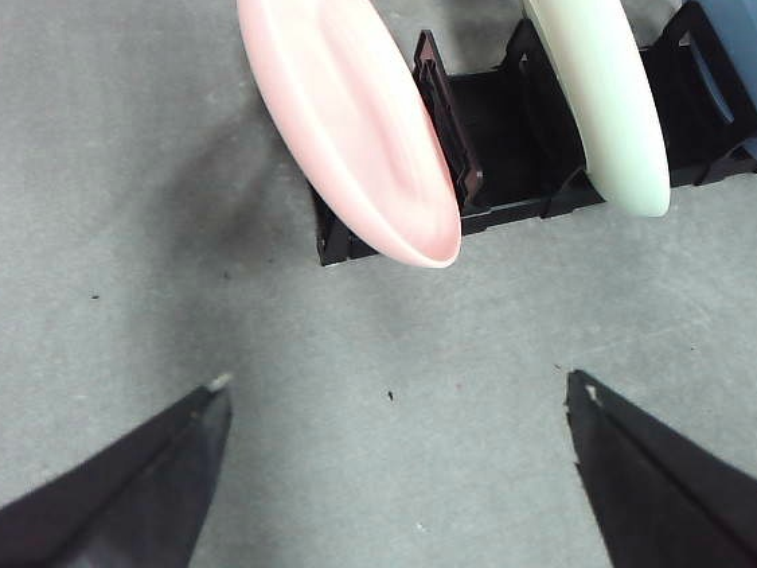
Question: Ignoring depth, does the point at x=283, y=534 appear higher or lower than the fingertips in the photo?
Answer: The point at x=283, y=534 is lower in the photo.

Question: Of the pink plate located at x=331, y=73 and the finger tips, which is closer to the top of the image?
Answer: The pink plate located at x=331, y=73 is closer to the top edge than the finger tips.

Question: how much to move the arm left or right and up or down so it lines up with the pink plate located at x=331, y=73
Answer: The move is 0.037 meters left and 0.043 meters up.

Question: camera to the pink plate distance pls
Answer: Maybe 0.323 meters.

